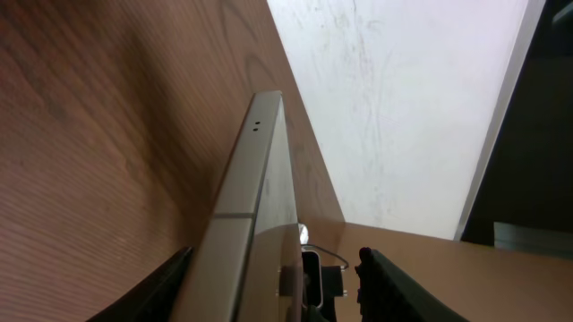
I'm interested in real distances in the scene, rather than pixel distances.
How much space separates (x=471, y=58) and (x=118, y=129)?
1.585ft

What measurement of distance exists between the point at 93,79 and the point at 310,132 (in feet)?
1.66

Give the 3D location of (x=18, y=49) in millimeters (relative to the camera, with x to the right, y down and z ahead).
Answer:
(-188, -78, 200)

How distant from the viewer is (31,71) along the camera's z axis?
0.682 ft

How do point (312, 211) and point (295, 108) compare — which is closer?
point (295, 108)

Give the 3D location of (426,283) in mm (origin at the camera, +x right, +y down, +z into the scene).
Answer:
(430, 378, 901)

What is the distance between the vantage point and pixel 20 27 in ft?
0.66

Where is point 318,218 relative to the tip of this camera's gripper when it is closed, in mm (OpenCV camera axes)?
(85, 129, 738)

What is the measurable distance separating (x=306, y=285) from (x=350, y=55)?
40.3cm

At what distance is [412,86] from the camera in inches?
20.11

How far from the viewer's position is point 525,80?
1.488 ft

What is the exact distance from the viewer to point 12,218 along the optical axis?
0.684 ft

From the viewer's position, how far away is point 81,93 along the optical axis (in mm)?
239

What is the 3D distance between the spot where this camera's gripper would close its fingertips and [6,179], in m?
0.23

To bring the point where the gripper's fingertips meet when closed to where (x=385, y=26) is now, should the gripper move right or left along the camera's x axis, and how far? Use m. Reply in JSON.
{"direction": "right", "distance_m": 0.146}

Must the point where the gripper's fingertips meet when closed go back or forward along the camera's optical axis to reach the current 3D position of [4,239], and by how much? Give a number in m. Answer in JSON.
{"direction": "forward", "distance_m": 0.111}

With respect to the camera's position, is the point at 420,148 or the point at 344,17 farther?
the point at 420,148

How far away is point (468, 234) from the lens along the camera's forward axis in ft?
3.13

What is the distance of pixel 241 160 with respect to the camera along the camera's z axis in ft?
0.37

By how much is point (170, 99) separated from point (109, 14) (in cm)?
9.5

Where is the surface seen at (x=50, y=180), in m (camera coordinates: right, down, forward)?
(-0.187, 0.014, 0.226)

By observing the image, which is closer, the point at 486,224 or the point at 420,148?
the point at 420,148

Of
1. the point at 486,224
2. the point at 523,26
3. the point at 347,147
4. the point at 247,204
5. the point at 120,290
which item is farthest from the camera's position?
the point at 486,224

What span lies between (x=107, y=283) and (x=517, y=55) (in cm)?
59.0

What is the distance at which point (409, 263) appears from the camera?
3.129 feet

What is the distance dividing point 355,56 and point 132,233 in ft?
1.40

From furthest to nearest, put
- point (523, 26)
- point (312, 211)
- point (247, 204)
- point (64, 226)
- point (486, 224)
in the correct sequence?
point (486, 224) > point (312, 211) > point (523, 26) > point (64, 226) > point (247, 204)
